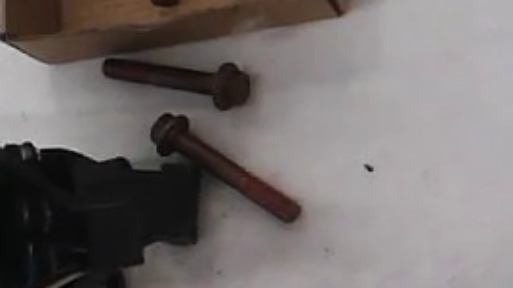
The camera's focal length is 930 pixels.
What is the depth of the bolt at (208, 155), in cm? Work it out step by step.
Physical size ≈ 7.2 cm
Edges: (155, 126), (301, 206)
Apparent size = √((301 − 155)² + (206 − 126)²) = 166 px
Distance = focal length × physical size ÷ apparent size = 930 × 7.2 ÷ 166 = 40.3 cm
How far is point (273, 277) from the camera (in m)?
0.38
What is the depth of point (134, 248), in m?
0.33
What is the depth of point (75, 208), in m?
0.32
